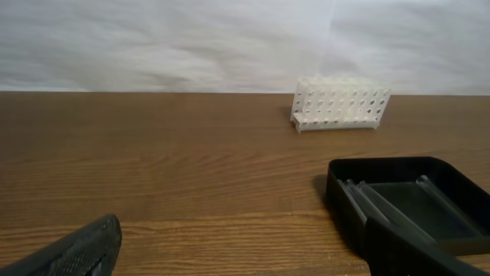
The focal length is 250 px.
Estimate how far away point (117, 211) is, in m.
0.297
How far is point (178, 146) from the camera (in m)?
0.418
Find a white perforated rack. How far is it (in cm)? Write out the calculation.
Location: (339, 103)
Edge pixels: (293, 104), (387, 99)
Apparent size = sqrt((387 - 293)^2 + (104 - 99)^2) = 94 px
True size ≈ 17.6 cm
Distance from the camera = focal length * true size / apparent size = 250 * 17.6 / 94 = 46.8 cm
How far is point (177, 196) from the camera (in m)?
0.324
